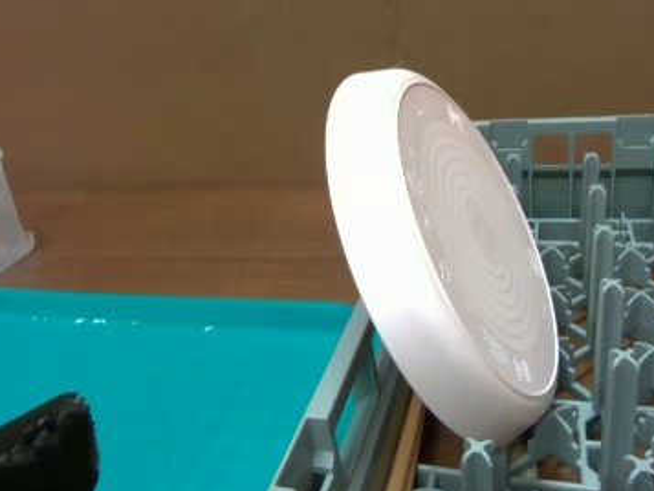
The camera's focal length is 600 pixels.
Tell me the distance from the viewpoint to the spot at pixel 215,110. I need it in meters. Approximately 0.670 m.
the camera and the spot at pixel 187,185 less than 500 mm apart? No.
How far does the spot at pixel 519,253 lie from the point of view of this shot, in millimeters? Approximately 301 mm.
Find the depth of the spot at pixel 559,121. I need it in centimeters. Approximately 44.9 cm.
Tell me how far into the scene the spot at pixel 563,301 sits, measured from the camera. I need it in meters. Approximately 0.383 m.
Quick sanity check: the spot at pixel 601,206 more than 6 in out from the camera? Yes.
